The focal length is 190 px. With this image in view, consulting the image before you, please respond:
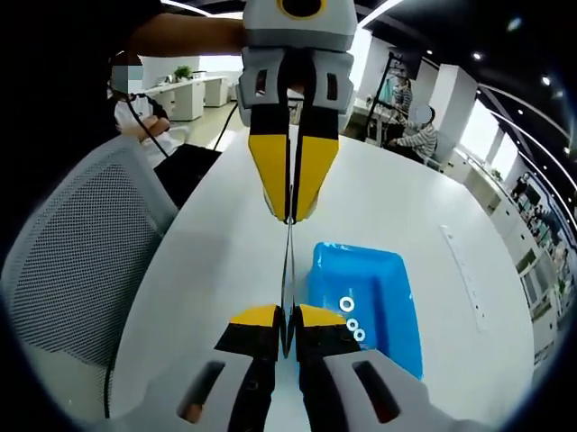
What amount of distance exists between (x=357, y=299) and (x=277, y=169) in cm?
20.3

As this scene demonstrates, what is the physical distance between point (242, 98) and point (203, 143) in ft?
7.597

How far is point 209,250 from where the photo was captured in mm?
239

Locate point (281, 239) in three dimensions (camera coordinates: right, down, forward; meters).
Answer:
(-0.012, 0.029, 0.275)

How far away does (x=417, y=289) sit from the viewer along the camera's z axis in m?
0.245

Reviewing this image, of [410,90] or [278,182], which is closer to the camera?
[278,182]

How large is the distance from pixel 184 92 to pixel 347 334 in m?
3.525

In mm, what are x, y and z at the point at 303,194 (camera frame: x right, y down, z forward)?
(7, -13, 98)

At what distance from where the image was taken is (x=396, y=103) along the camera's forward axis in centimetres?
138.0

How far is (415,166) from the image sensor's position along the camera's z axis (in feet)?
2.186

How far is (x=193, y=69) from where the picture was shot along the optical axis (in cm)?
265.0

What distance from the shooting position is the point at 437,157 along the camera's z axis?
1.676 metres

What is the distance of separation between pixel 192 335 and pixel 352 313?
0.621 feet

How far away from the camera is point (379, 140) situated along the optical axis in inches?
77.97

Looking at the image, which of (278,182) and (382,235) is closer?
(278,182)

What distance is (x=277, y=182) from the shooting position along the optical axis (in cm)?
9.7

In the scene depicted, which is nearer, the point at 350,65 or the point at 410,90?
the point at 350,65
